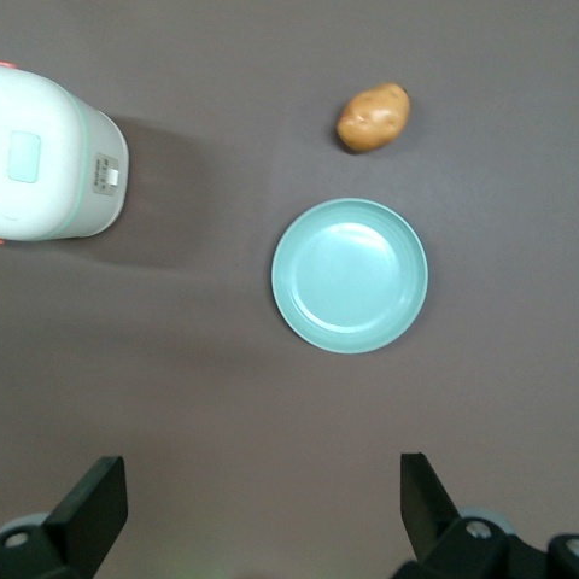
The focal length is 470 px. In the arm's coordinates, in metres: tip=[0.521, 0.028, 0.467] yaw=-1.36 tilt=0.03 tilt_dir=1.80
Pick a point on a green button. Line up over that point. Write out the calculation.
Green button: at (24, 144)
Where the gripper would land: (303, 285)
Error right in the image ≈ -0.249 m
Error up in the image ≈ 0.159 m
Image right, in the arm's axes = (cos(yaw), sin(yaw)) = (cos(-1.36), sin(-1.36)) = (0.209, -0.978)
Image up, in the arm's axes = (-sin(yaw), cos(yaw)) = (0.978, 0.209)
Move = error right · image right + error up · image up = -0.249 · (0.209, -0.978) + 0.159 · (0.978, 0.209) = (0.103, 0.277) m
Target = tip + move = (0.521, 0.028) + (0.103, 0.277) = (0.624, 0.305) m
Distance to move = √(0.103² + 0.277²) = 0.296 m
Lined up before the move (within 0.02 m)? 0.296 ≥ 0.02, so no
